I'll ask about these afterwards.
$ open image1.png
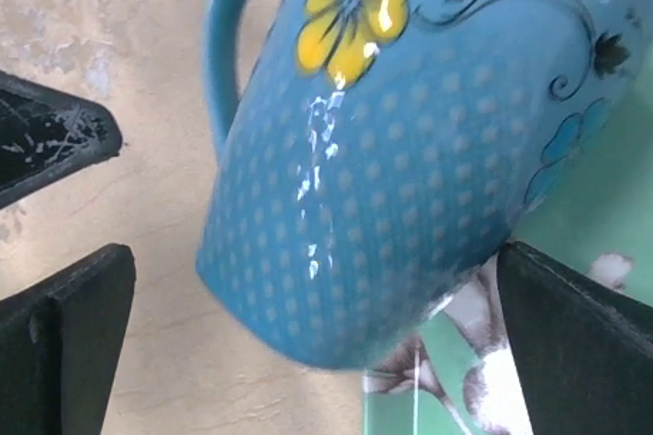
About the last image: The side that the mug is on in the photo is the right.
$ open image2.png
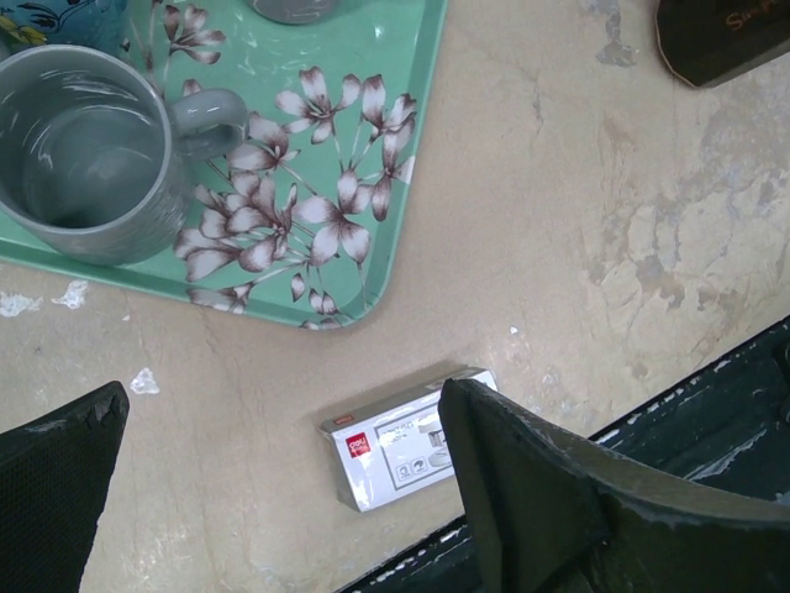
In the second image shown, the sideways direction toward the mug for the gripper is left.
